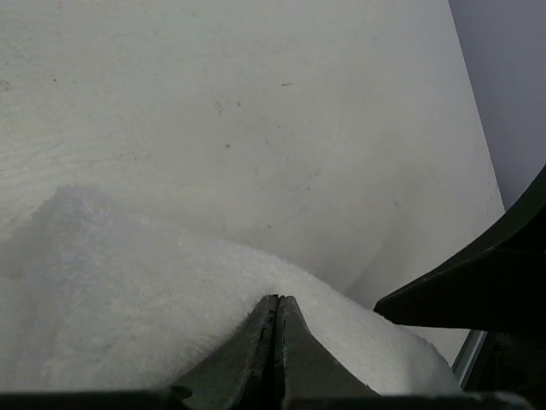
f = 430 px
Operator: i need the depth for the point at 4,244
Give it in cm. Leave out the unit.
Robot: 14.7
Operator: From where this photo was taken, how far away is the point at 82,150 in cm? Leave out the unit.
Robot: 17.2
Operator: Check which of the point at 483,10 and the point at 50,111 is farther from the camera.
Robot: point at 483,10
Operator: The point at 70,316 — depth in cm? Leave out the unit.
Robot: 12.7
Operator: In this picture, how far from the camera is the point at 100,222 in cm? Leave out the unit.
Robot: 16.2
